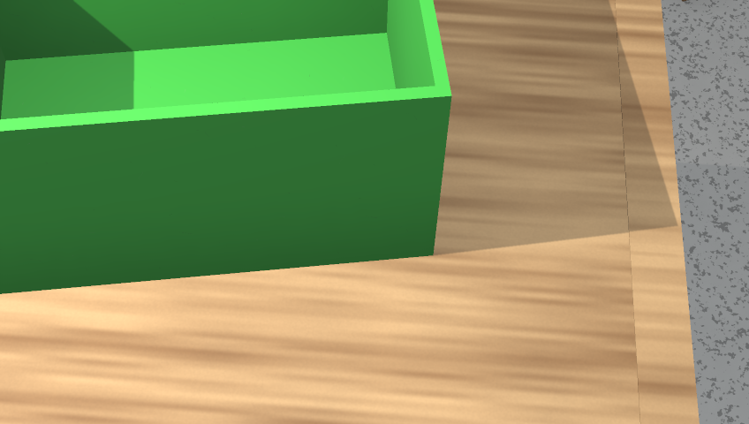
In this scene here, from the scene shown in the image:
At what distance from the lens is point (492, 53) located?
0.375 meters

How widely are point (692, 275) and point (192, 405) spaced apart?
125.4cm

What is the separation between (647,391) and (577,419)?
2.1 cm

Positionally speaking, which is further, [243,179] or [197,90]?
[197,90]

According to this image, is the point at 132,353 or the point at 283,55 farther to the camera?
the point at 283,55

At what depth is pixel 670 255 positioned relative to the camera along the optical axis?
13.07 inches

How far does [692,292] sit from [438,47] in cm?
124.7

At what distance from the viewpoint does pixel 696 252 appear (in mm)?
1489

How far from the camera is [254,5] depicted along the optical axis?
357 millimetres

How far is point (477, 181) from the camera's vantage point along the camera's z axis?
1.135 ft

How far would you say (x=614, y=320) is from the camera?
12.61 inches

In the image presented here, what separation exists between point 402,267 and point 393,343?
0.081 ft

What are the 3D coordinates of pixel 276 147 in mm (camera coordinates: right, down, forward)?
(-24, -16, 279)

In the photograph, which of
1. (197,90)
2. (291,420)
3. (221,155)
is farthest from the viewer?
(197,90)

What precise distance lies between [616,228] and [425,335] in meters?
0.068

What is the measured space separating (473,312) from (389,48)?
0.099 meters

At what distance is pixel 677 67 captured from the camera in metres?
1.665

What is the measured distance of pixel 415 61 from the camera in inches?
12.04

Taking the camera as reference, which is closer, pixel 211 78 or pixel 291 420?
pixel 291 420

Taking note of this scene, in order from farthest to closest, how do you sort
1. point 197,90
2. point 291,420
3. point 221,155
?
point 197,90 → point 291,420 → point 221,155

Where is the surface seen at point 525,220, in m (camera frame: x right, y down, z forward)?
(0.045, 0.002, 0.338)

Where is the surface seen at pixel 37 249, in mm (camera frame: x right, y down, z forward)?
(-90, 10, 305)

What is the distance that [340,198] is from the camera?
0.988 ft
